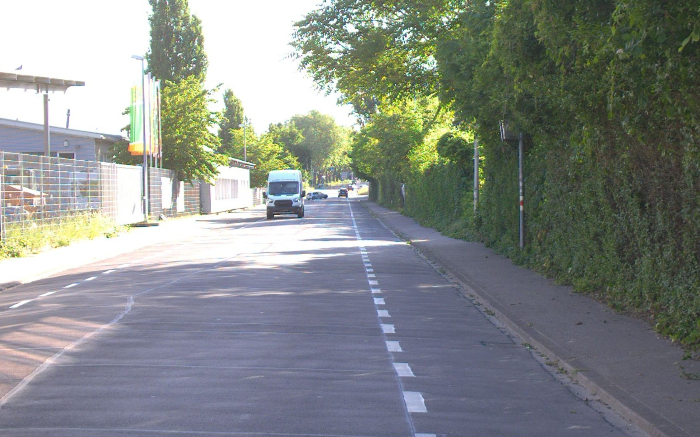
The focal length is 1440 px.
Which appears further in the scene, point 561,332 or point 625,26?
point 561,332

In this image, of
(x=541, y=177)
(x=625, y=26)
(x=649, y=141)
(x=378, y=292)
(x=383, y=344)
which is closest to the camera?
(x=625, y=26)

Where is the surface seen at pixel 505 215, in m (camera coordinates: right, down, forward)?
(3.92, -0.07, 36.22)

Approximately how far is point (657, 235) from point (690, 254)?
136 centimetres

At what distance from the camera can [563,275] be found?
22.5 metres

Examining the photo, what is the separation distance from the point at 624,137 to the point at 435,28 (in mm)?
14491

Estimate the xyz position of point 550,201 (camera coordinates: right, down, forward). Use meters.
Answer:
(3.89, -0.34, 27.85)

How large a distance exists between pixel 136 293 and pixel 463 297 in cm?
447

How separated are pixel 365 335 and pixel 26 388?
4.43 metres

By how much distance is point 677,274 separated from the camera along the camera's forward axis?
53.2 ft

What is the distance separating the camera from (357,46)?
34861 mm

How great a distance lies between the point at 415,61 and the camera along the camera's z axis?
33.2m

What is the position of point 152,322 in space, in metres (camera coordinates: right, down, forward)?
(-2.13, 1.11, 15.49)

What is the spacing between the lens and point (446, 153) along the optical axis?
197 feet

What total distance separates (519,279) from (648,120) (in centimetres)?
622

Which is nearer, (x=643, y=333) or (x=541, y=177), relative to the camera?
(x=643, y=333)

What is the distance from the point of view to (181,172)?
232 feet

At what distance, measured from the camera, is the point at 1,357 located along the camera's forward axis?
12.6 m

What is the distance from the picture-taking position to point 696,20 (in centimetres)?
1197

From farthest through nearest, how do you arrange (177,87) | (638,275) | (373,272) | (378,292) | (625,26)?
1. (177,87)
2. (373,272)
3. (378,292)
4. (638,275)
5. (625,26)

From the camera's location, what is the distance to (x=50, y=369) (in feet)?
37.5

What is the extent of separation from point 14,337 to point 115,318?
181 centimetres

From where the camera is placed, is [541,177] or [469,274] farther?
[541,177]
